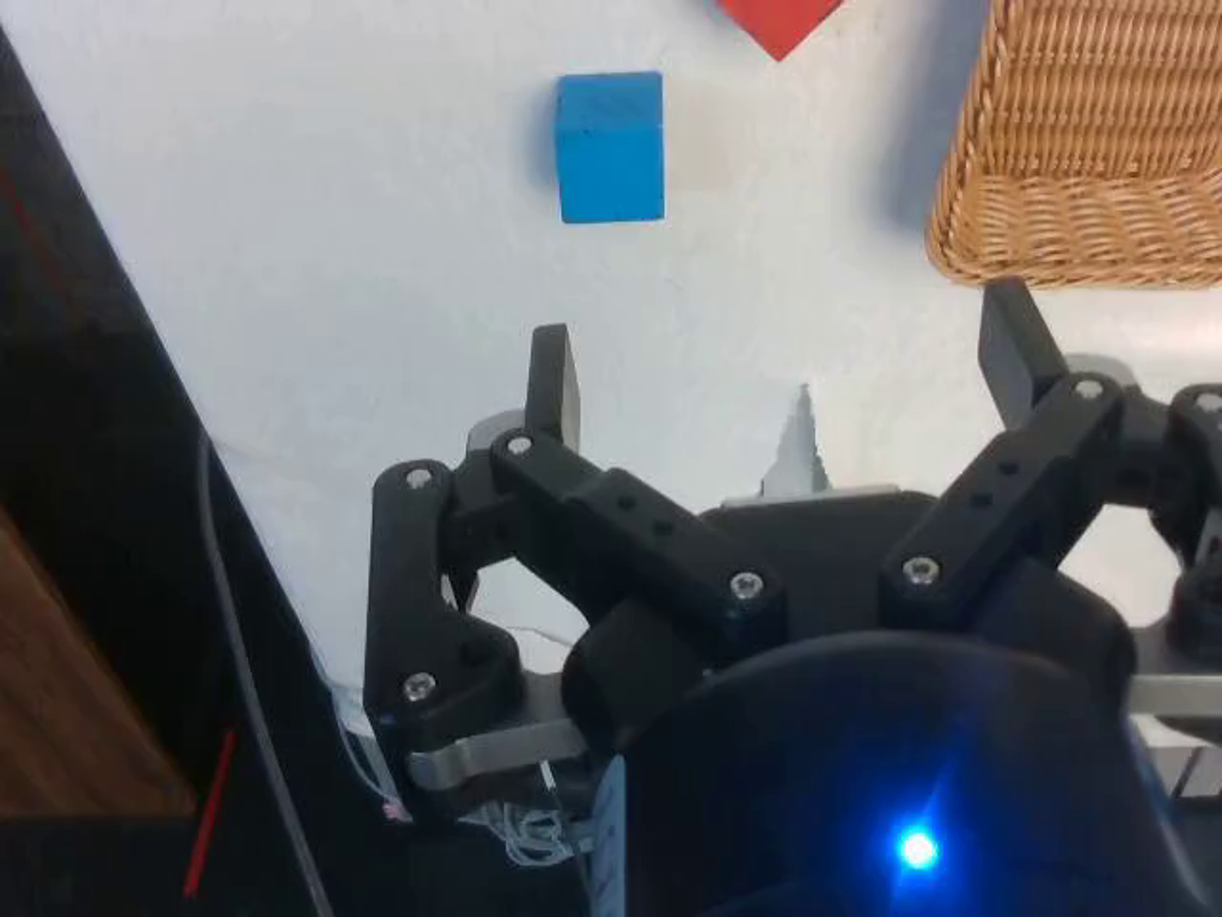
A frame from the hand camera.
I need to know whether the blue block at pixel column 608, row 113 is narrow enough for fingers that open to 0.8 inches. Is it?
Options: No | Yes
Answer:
No
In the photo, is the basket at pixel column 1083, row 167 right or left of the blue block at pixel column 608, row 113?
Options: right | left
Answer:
right
